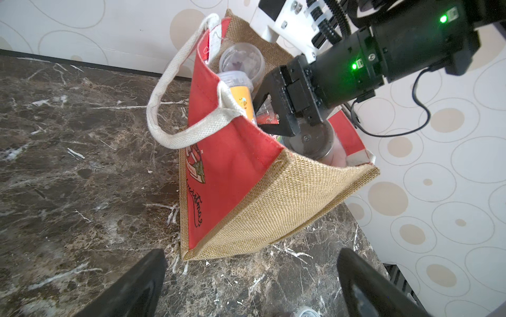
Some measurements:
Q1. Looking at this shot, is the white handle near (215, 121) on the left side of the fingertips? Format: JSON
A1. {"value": true}

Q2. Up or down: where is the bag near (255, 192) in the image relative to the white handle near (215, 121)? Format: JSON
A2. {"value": "down"}

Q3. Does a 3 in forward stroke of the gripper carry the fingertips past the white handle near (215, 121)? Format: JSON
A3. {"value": false}

